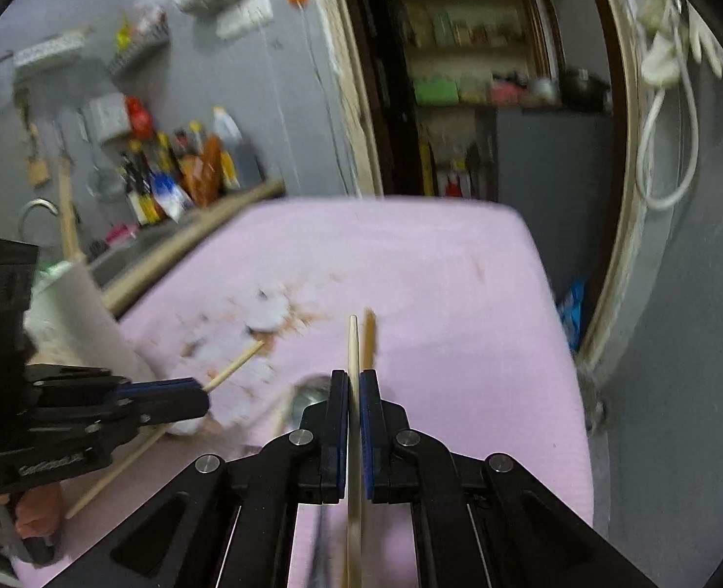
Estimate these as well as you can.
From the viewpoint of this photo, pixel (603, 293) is 695 millimeters away.
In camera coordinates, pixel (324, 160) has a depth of 713 millimeters.
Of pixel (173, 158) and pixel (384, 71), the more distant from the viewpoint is pixel (384, 71).
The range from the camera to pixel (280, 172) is 763 millimeters.
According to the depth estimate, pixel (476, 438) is 138 millimeters from the camera.
